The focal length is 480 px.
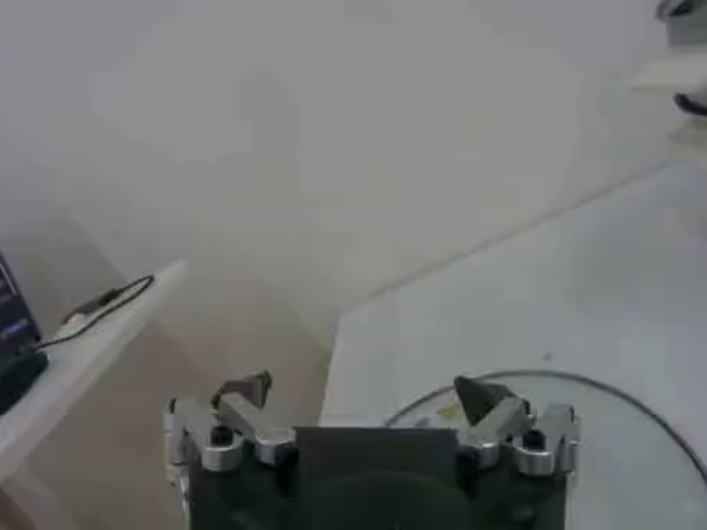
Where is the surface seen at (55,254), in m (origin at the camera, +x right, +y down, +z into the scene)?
(-0.498, -0.018, 0.775)

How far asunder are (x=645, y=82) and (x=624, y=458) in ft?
0.879

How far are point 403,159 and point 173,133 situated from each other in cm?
33.1

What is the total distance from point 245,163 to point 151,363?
1.403 ft

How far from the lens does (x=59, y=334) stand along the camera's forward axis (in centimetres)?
58.0

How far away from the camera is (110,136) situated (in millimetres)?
682

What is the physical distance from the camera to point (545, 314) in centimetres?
50.0

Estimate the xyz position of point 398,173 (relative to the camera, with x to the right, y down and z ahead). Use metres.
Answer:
(0.062, -0.128, 0.670)

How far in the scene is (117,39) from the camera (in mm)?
626

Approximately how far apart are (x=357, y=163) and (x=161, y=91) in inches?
11.39

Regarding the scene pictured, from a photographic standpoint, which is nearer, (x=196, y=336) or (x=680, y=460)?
(x=680, y=460)

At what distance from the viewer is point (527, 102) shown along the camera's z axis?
0.616 meters

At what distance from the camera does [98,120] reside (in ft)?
2.213

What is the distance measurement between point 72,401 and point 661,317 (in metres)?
0.512

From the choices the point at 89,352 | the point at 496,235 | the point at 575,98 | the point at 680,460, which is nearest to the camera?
the point at 680,460

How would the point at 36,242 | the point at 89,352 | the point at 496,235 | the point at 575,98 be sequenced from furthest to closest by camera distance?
the point at 36,242, the point at 496,235, the point at 575,98, the point at 89,352

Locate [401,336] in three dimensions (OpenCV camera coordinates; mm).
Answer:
(60, 91, 608)

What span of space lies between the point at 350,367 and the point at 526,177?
1.152 feet

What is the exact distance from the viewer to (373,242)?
0.719 metres

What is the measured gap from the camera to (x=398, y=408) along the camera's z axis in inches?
19.27

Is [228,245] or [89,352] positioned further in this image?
[228,245]

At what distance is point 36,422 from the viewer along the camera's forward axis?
14.20 inches
